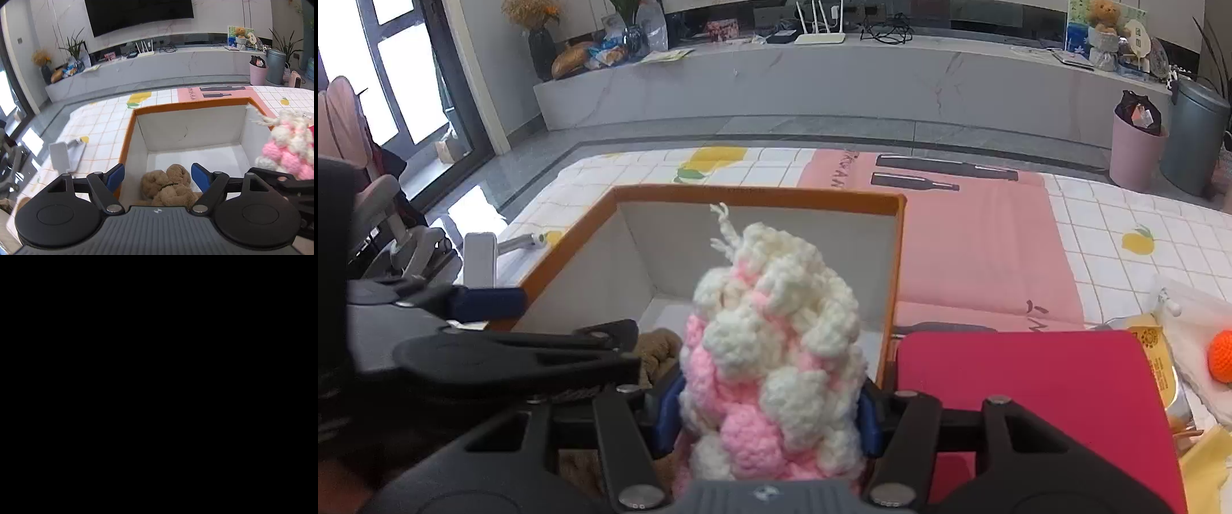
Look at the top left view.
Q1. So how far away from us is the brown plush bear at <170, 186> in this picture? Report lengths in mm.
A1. 181 millimeters.

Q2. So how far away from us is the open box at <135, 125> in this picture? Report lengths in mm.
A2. 244 millimeters.

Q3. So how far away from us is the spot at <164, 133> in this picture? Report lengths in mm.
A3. 277 millimeters.

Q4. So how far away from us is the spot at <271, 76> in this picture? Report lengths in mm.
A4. 1245 millimeters.

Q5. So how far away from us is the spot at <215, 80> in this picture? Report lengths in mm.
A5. 1415 millimeters.

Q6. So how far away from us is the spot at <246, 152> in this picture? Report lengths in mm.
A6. 252 millimeters.

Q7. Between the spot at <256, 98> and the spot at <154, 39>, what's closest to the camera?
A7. The spot at <256, 98>.

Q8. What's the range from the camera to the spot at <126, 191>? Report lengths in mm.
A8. 167 millimeters.

